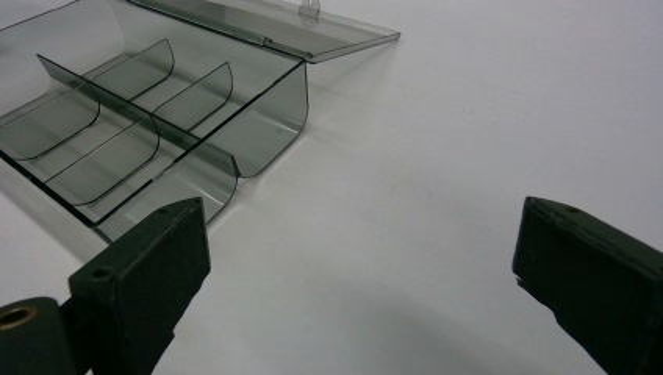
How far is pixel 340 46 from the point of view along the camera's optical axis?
0.266 metres

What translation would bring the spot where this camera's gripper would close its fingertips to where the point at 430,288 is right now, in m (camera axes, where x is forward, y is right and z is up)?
(0.028, 0.033, -0.035)

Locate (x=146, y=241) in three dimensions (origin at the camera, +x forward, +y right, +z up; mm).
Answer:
(68, -37, -11)

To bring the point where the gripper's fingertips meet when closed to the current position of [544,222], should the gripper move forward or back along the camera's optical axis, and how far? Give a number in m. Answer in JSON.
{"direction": "back", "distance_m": 0.038}

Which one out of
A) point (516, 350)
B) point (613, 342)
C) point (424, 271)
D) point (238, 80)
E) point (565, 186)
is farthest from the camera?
point (238, 80)

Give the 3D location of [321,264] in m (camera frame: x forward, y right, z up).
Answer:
(0.149, -0.004, -0.034)

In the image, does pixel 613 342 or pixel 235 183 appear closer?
pixel 613 342

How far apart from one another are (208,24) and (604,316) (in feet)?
0.730

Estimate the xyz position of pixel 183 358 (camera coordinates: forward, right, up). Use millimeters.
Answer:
(127, -55, -64)

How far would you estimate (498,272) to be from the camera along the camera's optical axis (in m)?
0.144

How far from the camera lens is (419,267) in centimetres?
14.6

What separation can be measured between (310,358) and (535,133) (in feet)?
0.569

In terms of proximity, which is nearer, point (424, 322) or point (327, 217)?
point (424, 322)

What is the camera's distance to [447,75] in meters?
0.236

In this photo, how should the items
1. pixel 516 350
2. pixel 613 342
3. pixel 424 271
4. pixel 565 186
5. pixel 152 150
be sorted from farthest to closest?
1. pixel 152 150
2. pixel 565 186
3. pixel 424 271
4. pixel 516 350
5. pixel 613 342

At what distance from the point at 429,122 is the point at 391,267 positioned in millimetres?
101

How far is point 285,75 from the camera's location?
0.165m

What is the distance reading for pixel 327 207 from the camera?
16.9cm

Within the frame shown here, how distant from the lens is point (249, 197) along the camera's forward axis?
0.573 feet

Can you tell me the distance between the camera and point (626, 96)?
0.215 m

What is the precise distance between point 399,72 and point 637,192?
15.2cm

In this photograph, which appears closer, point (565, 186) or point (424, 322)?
point (424, 322)

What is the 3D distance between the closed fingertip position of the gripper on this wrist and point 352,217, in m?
0.053

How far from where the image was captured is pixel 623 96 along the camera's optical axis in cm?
21.5

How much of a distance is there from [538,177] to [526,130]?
0.036m

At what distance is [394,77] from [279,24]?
0.124 metres

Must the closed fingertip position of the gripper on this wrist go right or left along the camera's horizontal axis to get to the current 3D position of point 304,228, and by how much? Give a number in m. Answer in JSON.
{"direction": "left", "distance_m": 0.022}
